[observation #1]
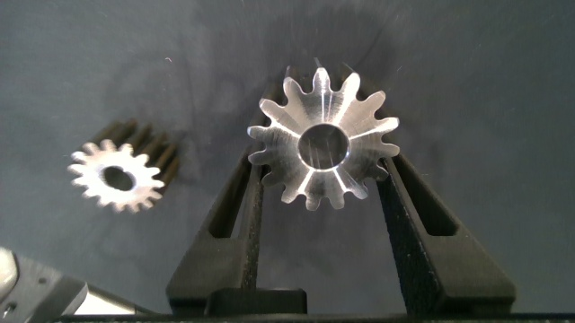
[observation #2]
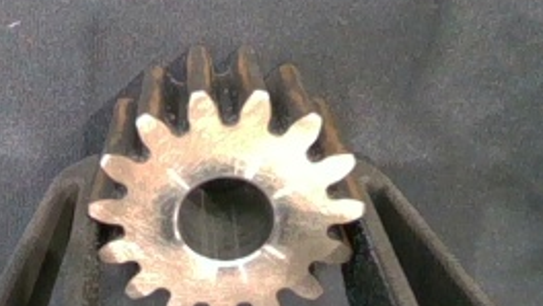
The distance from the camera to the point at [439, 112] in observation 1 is 5.9 inches.
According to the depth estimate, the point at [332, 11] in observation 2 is 4.5 inches from the camera.
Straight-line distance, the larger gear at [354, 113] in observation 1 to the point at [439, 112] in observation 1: 3.1 inches.
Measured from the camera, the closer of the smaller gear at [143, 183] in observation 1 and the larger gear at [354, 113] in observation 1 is the larger gear.
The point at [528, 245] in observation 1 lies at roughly 8.0 inches from the camera.
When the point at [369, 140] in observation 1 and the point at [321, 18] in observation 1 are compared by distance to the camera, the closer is the point at [369, 140] in observation 1.
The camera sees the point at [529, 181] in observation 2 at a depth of 5.2 inches.
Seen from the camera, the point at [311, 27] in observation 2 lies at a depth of 4.5 inches.
